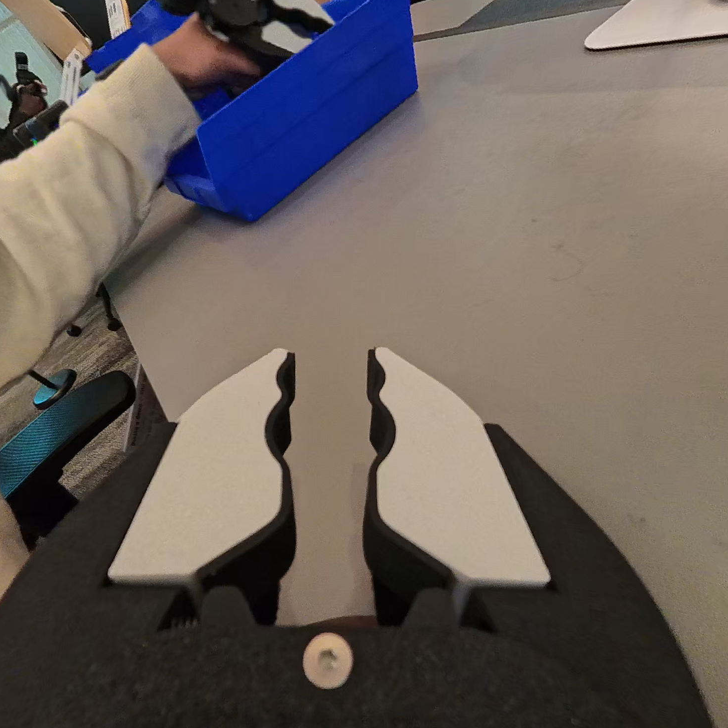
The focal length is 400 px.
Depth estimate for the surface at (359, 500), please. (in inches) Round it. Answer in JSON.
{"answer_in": 7}
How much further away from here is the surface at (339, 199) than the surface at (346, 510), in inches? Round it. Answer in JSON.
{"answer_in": 8}
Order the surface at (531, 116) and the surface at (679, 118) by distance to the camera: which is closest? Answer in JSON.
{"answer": "surface at (679, 118)"}
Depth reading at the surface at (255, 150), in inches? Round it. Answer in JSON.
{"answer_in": 16}
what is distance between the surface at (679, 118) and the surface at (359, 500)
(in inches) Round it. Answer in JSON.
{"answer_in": 13}
